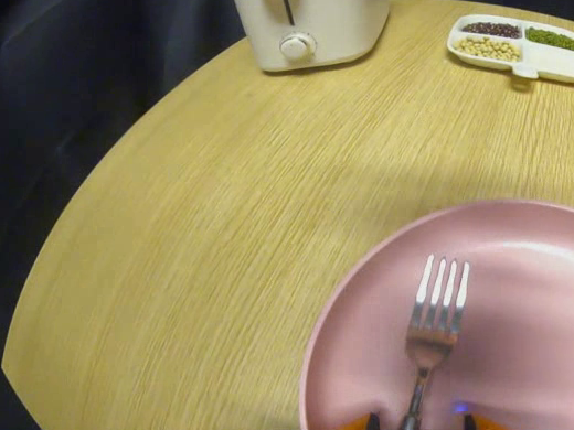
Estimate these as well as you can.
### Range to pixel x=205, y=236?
Roughly 26.1 centimetres.

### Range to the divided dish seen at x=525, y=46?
Roughly 28.6 centimetres.

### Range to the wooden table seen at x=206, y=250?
Roughly 25.2 centimetres.

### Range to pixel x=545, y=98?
Roughly 24.9 centimetres.

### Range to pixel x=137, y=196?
Roughly 32.8 centimetres.

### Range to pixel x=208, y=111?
Roughly 37.7 centimetres.

